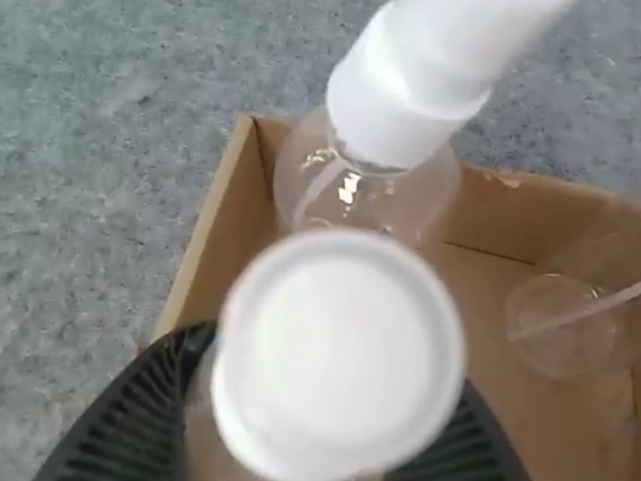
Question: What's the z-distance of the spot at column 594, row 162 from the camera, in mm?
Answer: 261 millimeters

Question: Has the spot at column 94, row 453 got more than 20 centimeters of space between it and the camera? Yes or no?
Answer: no

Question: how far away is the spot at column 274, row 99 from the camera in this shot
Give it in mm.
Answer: 272 millimeters

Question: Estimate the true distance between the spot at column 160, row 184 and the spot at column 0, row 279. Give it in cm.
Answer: 7.4 centimeters

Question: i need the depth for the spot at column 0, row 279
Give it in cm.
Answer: 22.0 centimeters

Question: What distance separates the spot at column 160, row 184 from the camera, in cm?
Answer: 24.5 centimeters

